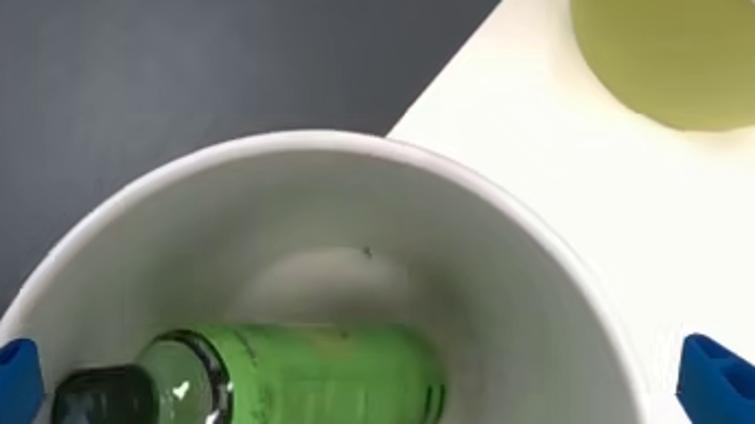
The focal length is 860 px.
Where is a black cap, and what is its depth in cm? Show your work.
Location: (97, 411)
Endpoints: (51, 411), (156, 411)
Span in the image = 156 - 51 = 105 px
True span ~ 3.4 cm
Depth = focal length * true span / span in the image = 860 * 3.4 / 105 = 27.8 cm
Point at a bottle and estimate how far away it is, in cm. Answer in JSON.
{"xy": [237, 403], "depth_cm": 31.3}
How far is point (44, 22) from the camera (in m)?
1.310
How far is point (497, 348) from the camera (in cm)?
39.4
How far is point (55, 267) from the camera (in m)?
0.259
